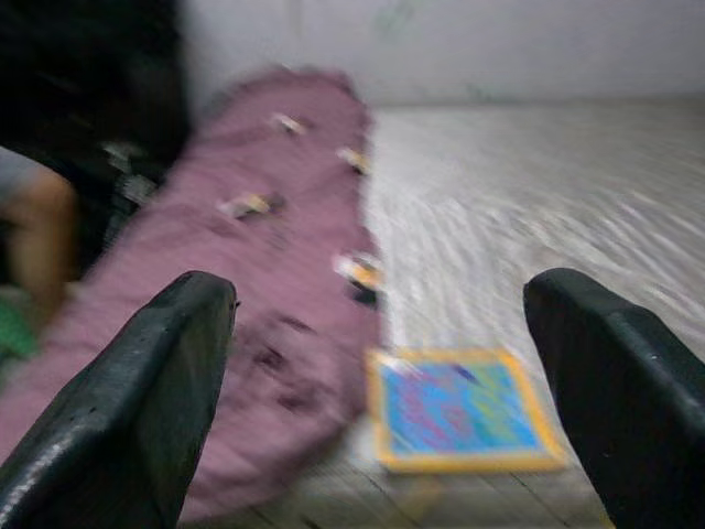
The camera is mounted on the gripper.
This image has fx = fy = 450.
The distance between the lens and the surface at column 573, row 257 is 29.1in.
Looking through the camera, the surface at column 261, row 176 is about 40.1in away.
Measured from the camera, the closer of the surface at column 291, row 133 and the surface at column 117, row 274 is the surface at column 117, row 274.
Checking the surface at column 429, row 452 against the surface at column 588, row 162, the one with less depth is the surface at column 429, row 452.
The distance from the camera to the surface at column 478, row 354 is 22.3in.
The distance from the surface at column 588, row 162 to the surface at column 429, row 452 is 35.2in.
